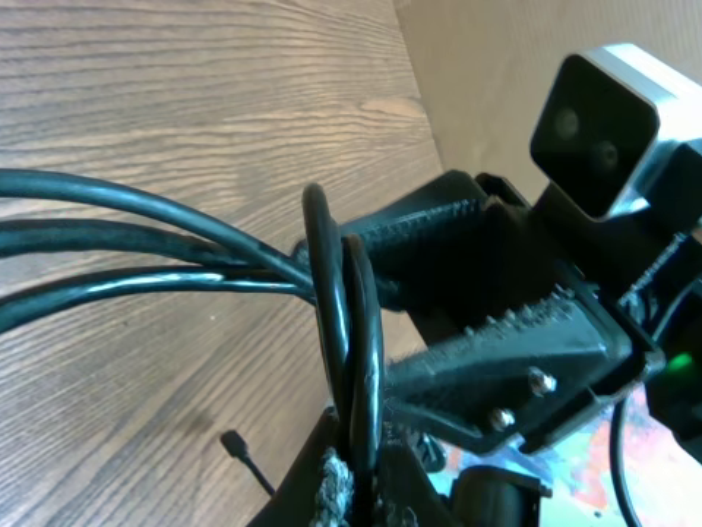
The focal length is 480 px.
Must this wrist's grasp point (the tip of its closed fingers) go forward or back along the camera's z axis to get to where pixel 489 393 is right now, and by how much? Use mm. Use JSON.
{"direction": "forward", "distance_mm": 46}

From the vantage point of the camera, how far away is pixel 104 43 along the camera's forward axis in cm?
32.0

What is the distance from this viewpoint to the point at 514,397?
5.67 inches

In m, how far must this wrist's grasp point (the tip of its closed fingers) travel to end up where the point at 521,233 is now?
0.106

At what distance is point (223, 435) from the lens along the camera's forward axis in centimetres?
34.2

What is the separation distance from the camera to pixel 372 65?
68.1 cm

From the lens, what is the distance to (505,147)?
0.804 m

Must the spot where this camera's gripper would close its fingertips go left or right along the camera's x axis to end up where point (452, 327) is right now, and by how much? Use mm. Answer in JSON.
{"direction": "right", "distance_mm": 40}

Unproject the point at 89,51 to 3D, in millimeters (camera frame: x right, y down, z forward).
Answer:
(-168, -136, 310)

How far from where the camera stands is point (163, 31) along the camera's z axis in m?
0.365

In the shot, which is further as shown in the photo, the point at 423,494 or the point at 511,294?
the point at 511,294

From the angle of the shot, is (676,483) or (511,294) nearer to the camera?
(511,294)

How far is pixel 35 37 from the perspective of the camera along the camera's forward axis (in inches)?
11.12

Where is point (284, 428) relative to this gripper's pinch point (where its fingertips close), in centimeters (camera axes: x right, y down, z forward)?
(-5.7, 10.4, 30.4)

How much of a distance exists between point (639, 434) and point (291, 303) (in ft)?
2.622

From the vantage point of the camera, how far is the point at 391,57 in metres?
0.753

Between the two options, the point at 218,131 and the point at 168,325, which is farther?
the point at 218,131

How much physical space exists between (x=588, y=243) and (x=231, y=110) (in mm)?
335

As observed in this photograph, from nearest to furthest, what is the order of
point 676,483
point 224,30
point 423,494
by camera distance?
point 423,494, point 224,30, point 676,483

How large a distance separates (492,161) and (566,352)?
29.21 inches

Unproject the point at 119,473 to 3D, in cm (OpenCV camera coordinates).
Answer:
(-13.4, 12.2, 27.7)

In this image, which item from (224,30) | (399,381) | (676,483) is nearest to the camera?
(399,381)

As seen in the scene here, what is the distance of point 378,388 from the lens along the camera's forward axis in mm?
82

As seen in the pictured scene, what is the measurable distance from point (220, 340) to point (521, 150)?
63.4cm

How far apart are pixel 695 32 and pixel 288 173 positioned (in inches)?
24.16

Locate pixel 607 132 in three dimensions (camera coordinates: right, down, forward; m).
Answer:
(0.074, -0.038, 0.134)

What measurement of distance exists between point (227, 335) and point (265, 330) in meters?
0.043
